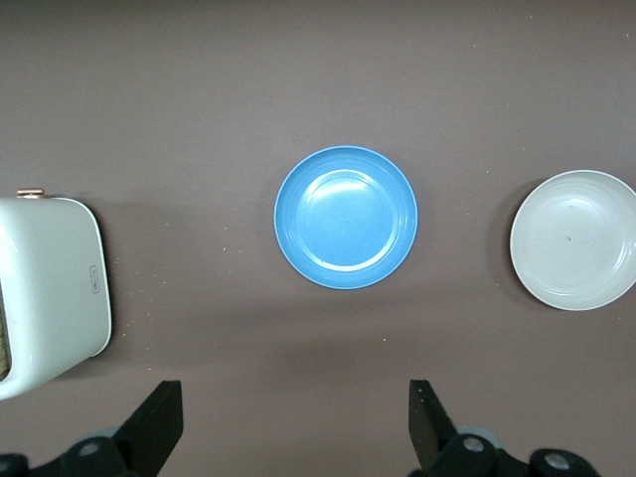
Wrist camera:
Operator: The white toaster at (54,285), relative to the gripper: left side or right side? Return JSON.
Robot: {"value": "left"}
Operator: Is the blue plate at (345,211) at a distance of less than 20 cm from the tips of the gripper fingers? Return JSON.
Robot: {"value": false}
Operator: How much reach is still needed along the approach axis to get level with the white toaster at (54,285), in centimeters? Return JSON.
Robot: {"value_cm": 27.7}
